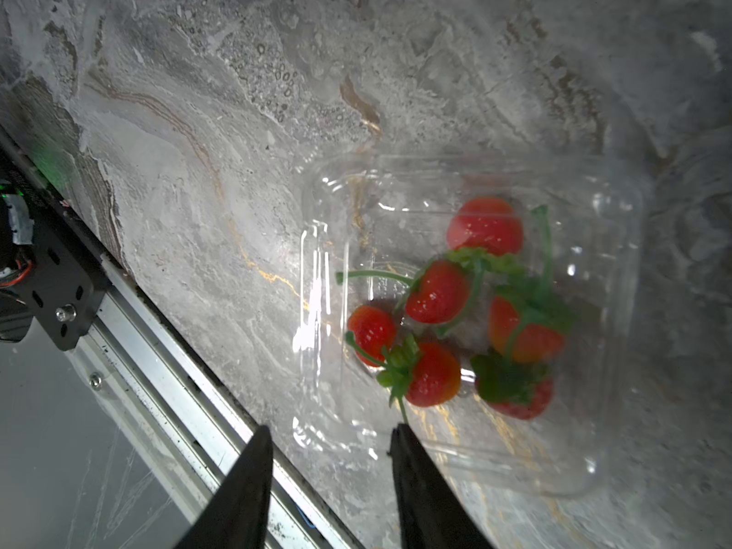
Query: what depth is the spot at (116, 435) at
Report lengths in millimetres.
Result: 212
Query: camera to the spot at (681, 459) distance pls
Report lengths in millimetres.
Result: 129
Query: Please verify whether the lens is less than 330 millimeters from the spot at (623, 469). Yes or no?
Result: Yes
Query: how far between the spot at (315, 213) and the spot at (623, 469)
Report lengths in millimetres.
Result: 165
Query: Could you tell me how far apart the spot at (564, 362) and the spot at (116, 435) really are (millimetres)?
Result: 287
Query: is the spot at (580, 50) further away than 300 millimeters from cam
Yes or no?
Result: No
